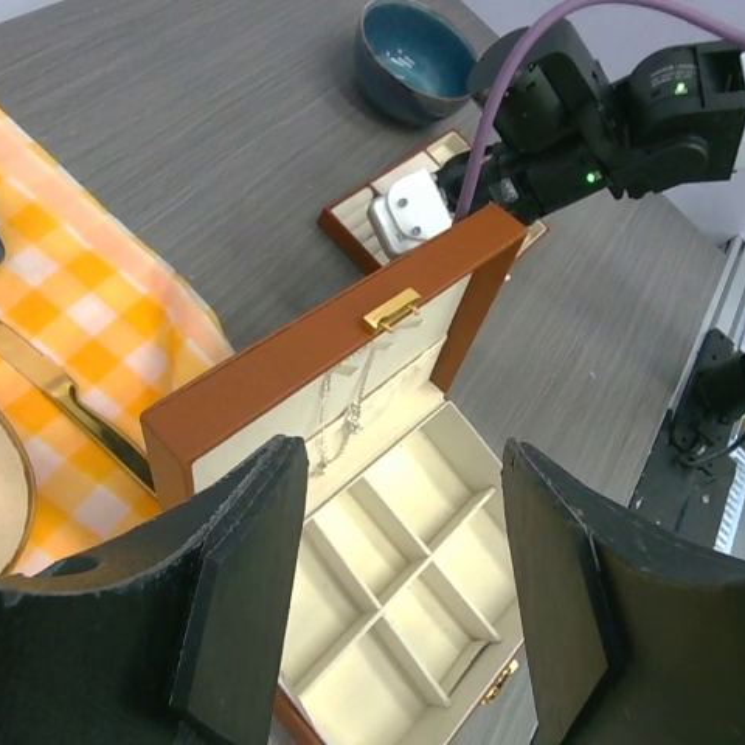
What is the distance that the fingertips are from the box near (405, 624), in cm? -> 34.3 centimeters
What is the distance that the fingertips are from the knife, in cm? -> 36.0 centimeters
